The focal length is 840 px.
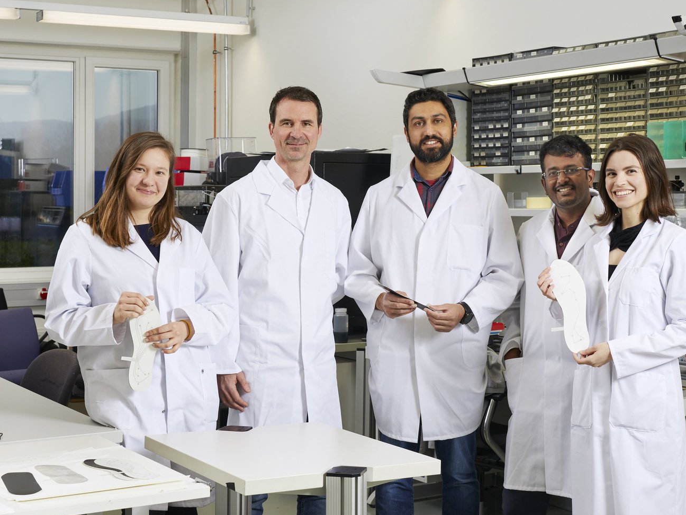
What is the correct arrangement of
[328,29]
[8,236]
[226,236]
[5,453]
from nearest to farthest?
[5,453], [226,236], [328,29], [8,236]

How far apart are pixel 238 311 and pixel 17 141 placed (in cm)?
499

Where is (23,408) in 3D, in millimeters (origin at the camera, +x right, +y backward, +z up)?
(-952, -2524, -450)

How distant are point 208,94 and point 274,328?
4.86 m

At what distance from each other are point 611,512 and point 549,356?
47cm

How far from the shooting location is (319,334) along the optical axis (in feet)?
8.43

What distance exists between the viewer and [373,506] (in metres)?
3.84

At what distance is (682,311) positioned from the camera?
7.00ft

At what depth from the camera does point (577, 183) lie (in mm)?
2465

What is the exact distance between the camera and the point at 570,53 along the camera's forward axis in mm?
3108

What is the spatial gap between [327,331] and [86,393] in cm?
74

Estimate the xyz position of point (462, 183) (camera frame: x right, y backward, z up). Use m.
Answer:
(0.38, -2.67, 0.24)

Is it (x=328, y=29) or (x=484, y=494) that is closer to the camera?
(x=484, y=494)

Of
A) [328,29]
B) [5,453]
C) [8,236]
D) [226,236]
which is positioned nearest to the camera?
[5,453]

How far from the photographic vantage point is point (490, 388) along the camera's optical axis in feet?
10.1

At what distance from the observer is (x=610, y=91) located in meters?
3.23

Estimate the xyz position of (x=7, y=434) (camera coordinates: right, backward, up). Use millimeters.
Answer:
(-861, -2178, -454)

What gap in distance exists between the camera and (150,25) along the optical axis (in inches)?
212

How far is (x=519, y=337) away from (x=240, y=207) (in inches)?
38.0

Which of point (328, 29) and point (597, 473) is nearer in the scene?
point (597, 473)

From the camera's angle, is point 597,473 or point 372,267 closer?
point 597,473

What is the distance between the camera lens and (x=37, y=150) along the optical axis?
692 cm

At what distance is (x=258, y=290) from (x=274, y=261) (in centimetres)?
10
